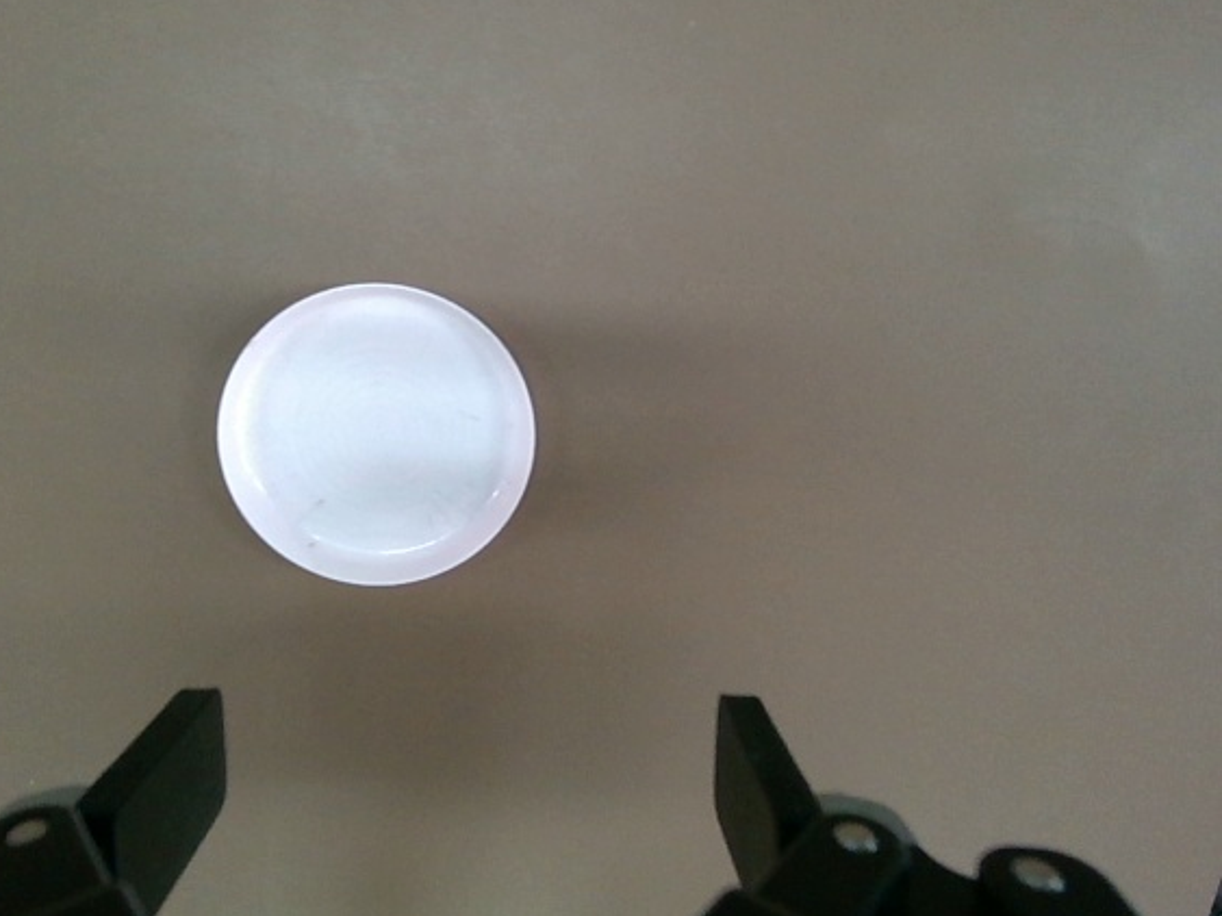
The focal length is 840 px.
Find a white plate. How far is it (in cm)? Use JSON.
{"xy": [376, 411], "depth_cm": 50.9}
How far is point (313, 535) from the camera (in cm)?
51.9
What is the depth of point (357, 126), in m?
0.473
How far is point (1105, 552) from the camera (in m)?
0.584
